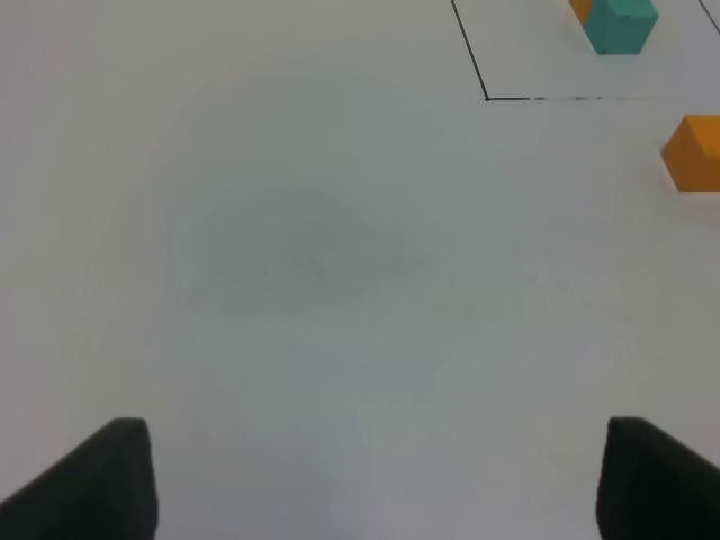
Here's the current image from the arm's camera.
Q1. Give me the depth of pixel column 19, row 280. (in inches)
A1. 15.5 inches

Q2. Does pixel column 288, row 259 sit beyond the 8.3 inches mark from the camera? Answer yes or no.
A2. yes

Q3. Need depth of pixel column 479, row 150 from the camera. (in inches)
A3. 19.5 inches

